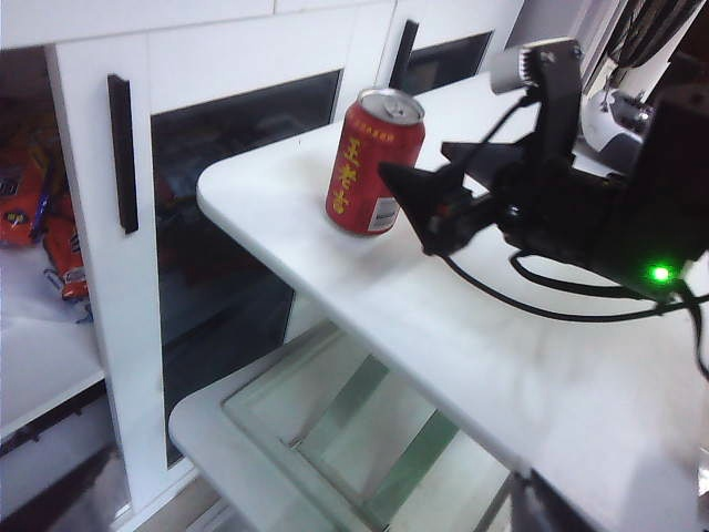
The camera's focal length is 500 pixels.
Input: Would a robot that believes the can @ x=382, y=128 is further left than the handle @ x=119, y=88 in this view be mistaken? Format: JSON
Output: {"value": "yes"}
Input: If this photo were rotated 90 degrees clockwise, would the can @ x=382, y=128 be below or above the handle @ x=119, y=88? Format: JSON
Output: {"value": "below"}
